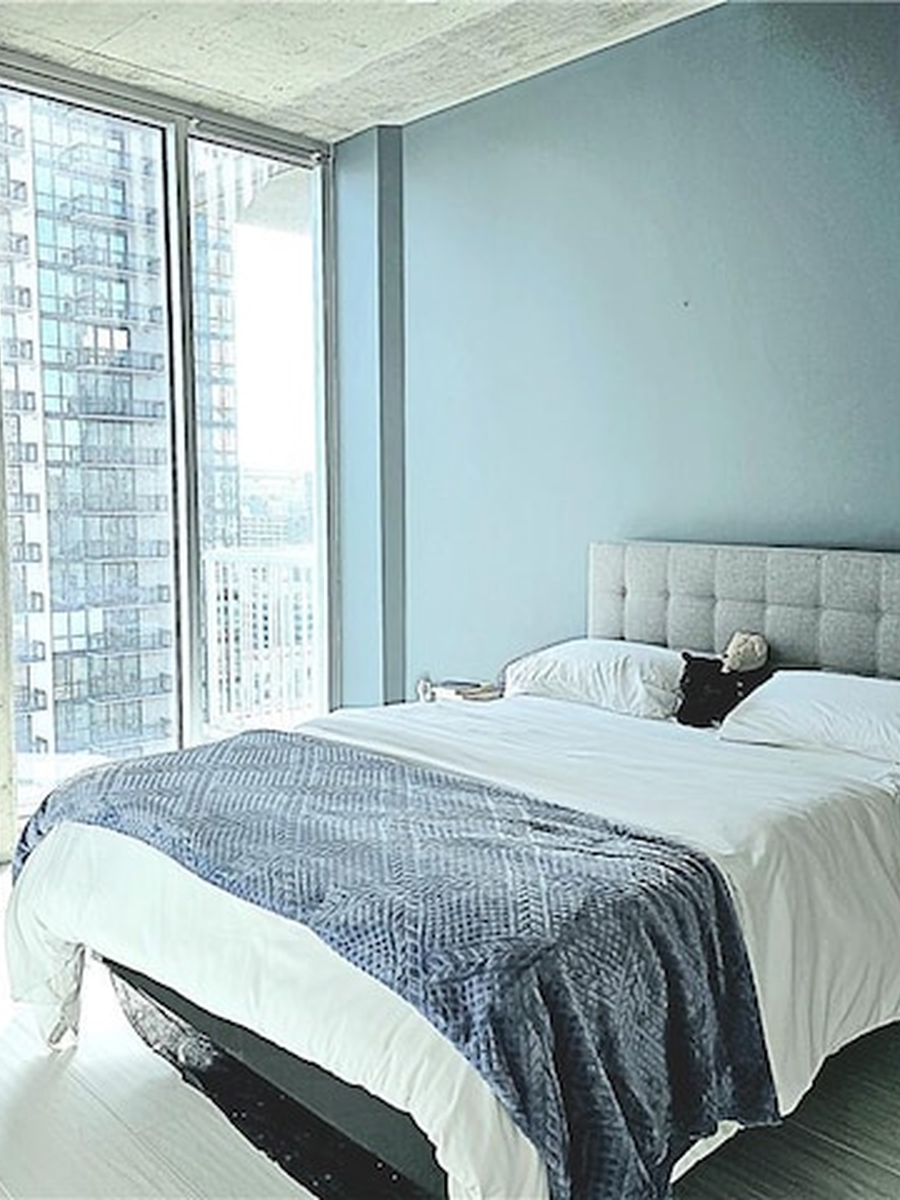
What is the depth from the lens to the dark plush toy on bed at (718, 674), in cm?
363.1
